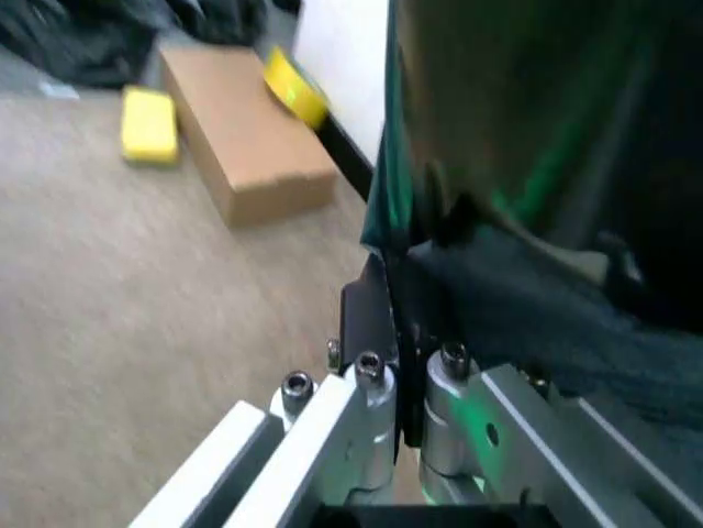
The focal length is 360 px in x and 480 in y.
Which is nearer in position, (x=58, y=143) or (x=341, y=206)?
(x=58, y=143)

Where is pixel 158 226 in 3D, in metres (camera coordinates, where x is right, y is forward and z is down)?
(-0.237, 0.447, -0.037)

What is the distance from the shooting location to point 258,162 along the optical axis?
0.502 meters

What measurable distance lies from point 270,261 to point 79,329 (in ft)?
0.741

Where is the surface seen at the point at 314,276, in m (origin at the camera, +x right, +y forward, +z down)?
(-0.047, 0.523, 0.012)

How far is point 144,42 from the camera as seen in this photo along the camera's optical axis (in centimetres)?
63.6

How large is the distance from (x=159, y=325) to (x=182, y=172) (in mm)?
205

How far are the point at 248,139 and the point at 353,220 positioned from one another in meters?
0.205

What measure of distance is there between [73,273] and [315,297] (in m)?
0.279

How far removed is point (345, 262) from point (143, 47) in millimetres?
462

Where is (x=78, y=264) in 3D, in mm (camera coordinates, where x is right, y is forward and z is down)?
(-288, 379, 0)

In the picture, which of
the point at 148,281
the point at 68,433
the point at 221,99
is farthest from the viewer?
the point at 221,99

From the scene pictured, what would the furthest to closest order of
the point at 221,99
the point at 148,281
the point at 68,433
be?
1. the point at 221,99
2. the point at 148,281
3. the point at 68,433

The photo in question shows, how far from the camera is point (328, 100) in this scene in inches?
27.17

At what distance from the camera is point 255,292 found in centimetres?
45.9

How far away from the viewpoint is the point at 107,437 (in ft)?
0.984

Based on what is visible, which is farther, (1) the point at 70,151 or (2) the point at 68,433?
(1) the point at 70,151

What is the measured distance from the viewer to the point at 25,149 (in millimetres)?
434

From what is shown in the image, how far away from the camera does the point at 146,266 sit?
0.409 metres

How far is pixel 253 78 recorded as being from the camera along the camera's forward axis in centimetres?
62.6

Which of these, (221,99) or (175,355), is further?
(221,99)

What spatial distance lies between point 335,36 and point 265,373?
0.481 metres

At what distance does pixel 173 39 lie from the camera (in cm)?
71.0
